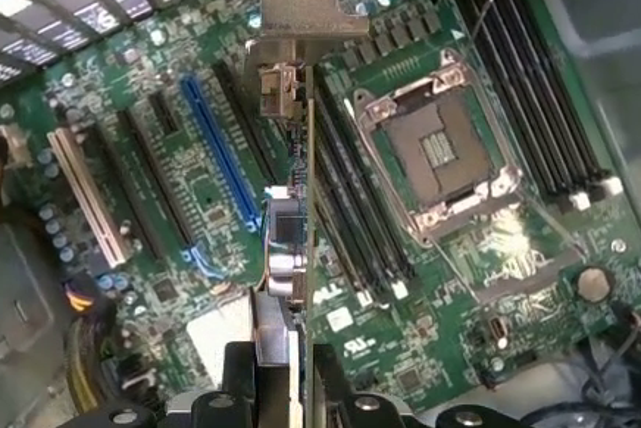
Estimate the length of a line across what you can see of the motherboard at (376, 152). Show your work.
Real size ≈ 30.4 cm
Endpoints: (101, 291), (567, 57)
Apparent size = √((567 − 101)² + (291 − 57)²) = 521 px
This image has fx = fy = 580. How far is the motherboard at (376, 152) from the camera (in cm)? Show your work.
Depth = focal length × real size ÷ apparent size = 580 × 30.4 ÷ 521 = 33.8 cm
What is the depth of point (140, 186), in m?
0.34
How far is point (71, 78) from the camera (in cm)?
34.1
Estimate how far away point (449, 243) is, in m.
0.34
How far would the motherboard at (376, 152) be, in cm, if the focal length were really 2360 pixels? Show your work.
Depth = focal length × real size ÷ apparent size = 2360 × 30.4 ÷ 521 = 137.7 cm
